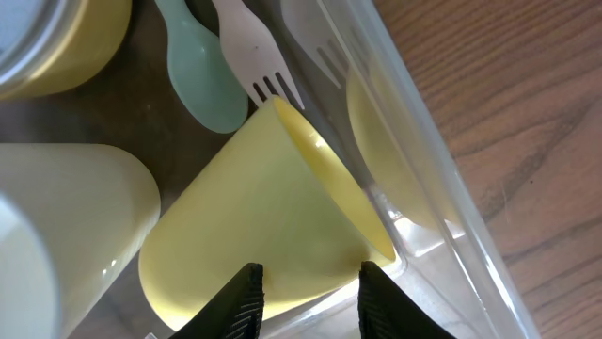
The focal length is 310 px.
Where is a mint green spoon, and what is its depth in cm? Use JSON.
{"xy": [210, 90], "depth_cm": 14.7}
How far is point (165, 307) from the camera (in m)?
0.118
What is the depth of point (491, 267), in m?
0.170
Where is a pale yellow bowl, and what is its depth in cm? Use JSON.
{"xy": [273, 210], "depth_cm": 9.7}
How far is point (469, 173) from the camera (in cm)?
16.2
